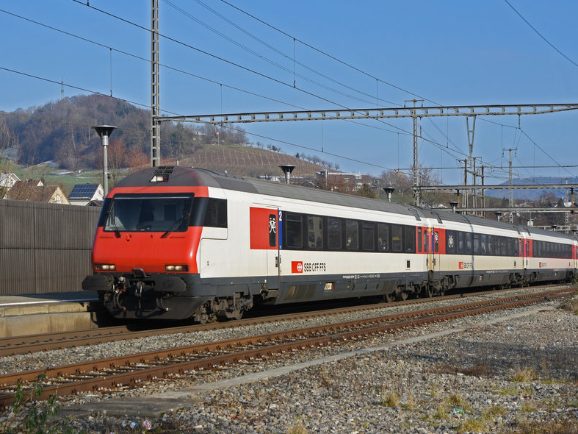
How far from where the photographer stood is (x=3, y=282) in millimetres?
24608

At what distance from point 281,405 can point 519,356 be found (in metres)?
6.27

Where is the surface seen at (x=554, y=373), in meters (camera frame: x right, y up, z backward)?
(4.02, -2.37, -11.88)

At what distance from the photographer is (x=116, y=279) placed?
16.6 meters

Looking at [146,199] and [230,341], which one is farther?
[146,199]

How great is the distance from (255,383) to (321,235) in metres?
10.8

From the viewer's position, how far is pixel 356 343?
51.1 feet

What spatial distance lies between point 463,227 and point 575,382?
2197 cm

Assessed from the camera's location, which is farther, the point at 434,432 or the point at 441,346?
the point at 441,346

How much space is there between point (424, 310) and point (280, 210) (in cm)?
678

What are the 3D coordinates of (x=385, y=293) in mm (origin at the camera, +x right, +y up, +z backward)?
(3240, -2584, -26467)

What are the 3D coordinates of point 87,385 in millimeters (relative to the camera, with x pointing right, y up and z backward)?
(-2518, -2094, -9881)

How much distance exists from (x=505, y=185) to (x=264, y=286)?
3324 cm

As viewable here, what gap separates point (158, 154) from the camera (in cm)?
2475

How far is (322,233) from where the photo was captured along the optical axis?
21238 mm

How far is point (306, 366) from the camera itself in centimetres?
1223

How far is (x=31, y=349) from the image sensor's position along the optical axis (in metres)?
13.4

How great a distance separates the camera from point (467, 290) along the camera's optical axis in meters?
38.1

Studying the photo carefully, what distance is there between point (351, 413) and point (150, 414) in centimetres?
220

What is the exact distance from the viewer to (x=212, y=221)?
54.9 ft

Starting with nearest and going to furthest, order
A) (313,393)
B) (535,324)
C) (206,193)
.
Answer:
1. (313,393)
2. (206,193)
3. (535,324)

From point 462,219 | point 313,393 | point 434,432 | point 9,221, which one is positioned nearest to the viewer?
point 434,432

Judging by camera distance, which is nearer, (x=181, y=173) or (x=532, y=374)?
(x=532, y=374)
